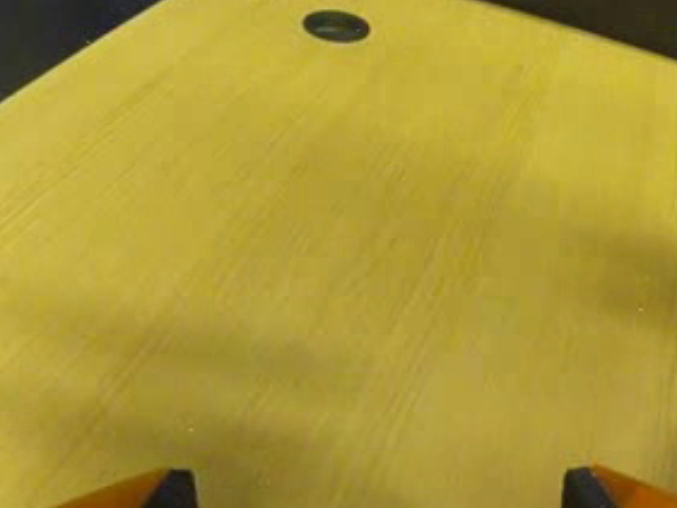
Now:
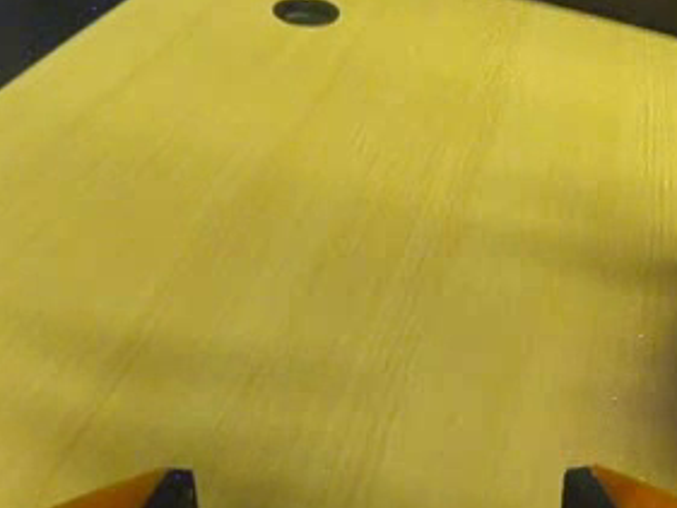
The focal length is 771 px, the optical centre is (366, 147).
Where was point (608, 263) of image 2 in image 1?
[628, 293]
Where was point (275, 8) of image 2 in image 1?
[305, 21]
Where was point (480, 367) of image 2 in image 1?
[486, 406]
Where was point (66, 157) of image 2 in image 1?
[81, 164]
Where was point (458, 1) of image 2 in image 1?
[494, 22]
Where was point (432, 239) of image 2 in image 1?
[448, 270]
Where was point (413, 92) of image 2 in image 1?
[440, 115]
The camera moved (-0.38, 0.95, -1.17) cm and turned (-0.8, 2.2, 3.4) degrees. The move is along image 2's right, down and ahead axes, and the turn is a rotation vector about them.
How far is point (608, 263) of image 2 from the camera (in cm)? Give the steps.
Same point in image 1: (628, 293)
Lens distortion: too large to triangulate
Estimated depth ≈ 41.7 cm
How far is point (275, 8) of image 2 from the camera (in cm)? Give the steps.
Same point in image 1: (305, 21)
Lens distortion: too large to triangulate
Estimated depth ≈ 64.6 cm
